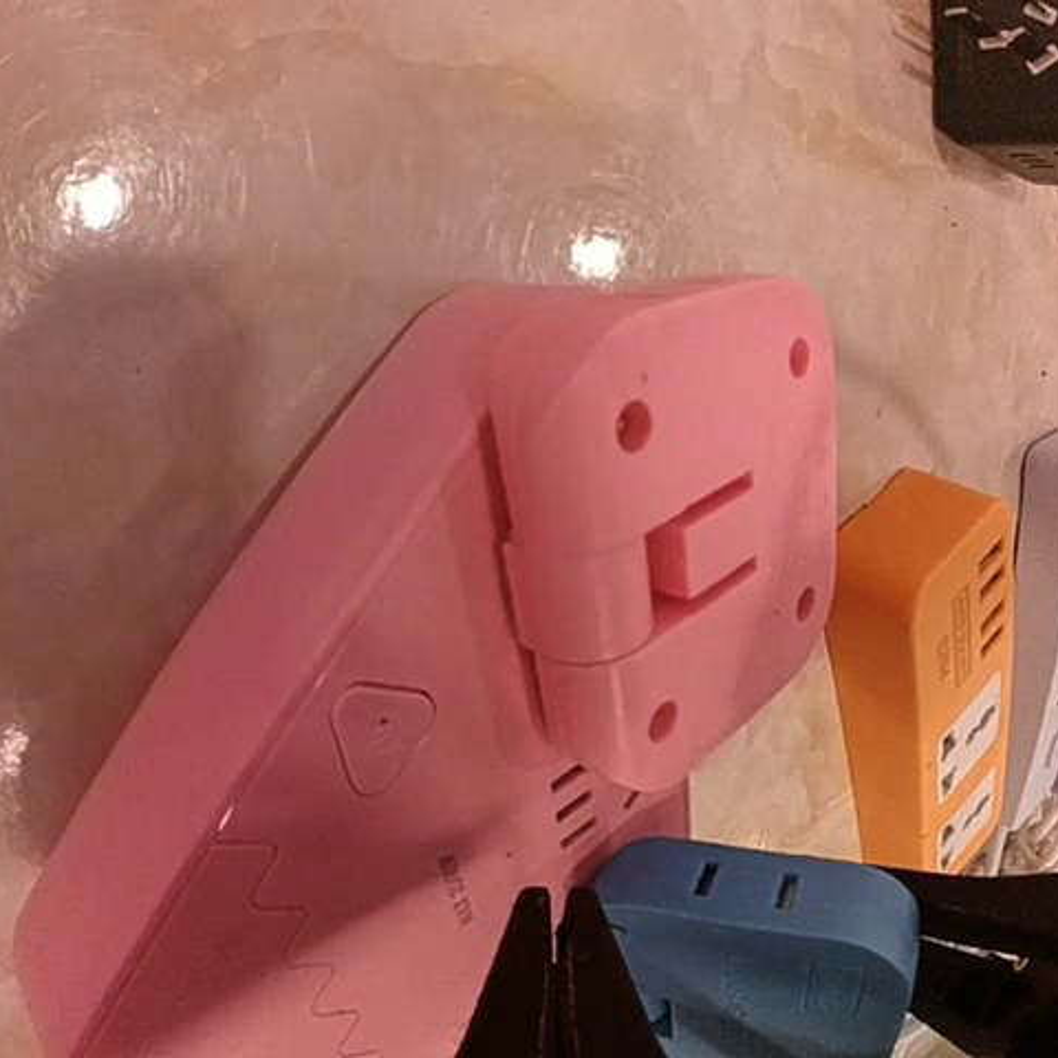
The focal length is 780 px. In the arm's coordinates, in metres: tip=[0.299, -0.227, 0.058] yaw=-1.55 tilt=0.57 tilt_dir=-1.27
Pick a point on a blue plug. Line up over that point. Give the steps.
Blue plug: pixel (759, 953)
Going straight down, the gripper lands at: (499, 855)
Offset right in the image: about 0.027 m
Offset up in the image: about -0.013 m
Image right, in the arm's axes = (cos(yaw), sin(yaw)) = (cos(-1.55), sin(-1.55)) = (0.021, -1.000)
Image up, in the arm's axes = (-sin(yaw), cos(yaw)) = (1.000, 0.021)
Move = offset right * image right + offset up * image up = 0.027 * (0.021, -1.000) + (-0.013) * (1.000, 0.021) = (-0.012, -0.027) m
Goal = tip + move = (0.299, -0.227) + (-0.012, -0.027) = (0.287, -0.254) m
Distance to move = sqrt((-0.012)^2 + (-0.027)^2) = 0.030 m
Lined up before the move (within 0.02 m)? 0.030 >= 0.02, so no
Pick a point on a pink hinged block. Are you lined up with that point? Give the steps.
Pink hinged block: pixel (545, 567)
Going straight down, the gripper lands at: (499, 855)
Offset right in the image: about 0.005 m
Offset up in the image: about 0.046 m
Image right, in the arm's axes = (cos(yaw), sin(yaw)) = (cos(-1.55), sin(-1.55)) = (0.021, -1.000)
Image up, in the arm's axes = (-sin(yaw), cos(yaw)) = (1.000, 0.021)
Move = offset right * image right + offset up * image up = 0.005 * (0.021, -1.000) + 0.046 * (1.000, 0.021) = (0.046, -0.004) m
Goal = tip + move = (0.299, -0.227) + (0.046, -0.004) = (0.345, -0.231) m
Distance to move = sqrt(0.046^2 + (-0.004)^2) = 0.046 m
Lined up (within 0.02 m)? 0.046 >= 0.02, so no
